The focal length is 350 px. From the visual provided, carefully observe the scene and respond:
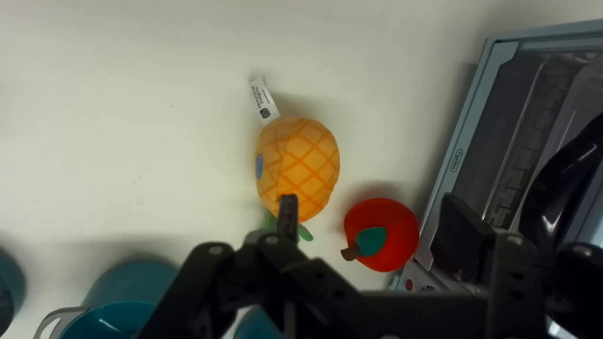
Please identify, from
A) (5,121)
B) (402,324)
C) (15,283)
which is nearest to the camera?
(402,324)

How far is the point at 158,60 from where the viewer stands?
12.37 inches

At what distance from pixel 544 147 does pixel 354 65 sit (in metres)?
0.195

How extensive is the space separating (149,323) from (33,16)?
31.6 cm

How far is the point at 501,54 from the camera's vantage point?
13.45 inches

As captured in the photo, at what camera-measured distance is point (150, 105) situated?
1.061 feet

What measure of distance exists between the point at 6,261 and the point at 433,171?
0.455m

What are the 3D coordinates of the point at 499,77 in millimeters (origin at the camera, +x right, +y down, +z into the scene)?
(195, -94, 345)

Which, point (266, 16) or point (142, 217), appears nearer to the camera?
point (266, 16)

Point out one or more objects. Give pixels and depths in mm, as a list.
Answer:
- red apple toy (378, 232): 328 mm
- teal pot (130, 284): 318 mm
- orange toy (301, 159): 260 mm

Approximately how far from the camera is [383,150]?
394 millimetres

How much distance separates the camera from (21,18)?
28.1 cm

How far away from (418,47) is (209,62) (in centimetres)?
21.7

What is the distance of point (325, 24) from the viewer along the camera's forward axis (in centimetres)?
34.1

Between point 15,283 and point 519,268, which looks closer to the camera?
point 519,268

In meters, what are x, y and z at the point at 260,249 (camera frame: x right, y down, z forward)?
(-0.015, 0.027, 0.117)

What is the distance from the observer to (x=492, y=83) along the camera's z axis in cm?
34.9

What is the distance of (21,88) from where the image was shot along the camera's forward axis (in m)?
0.296
